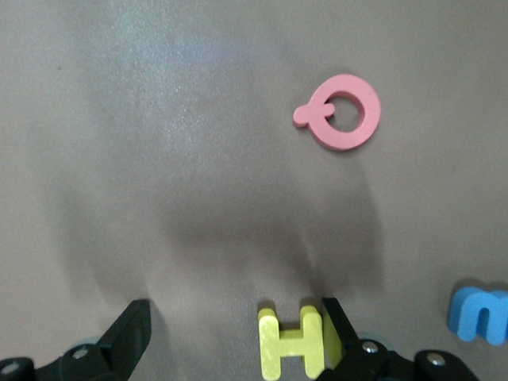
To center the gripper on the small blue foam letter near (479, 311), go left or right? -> Confirmed: right.
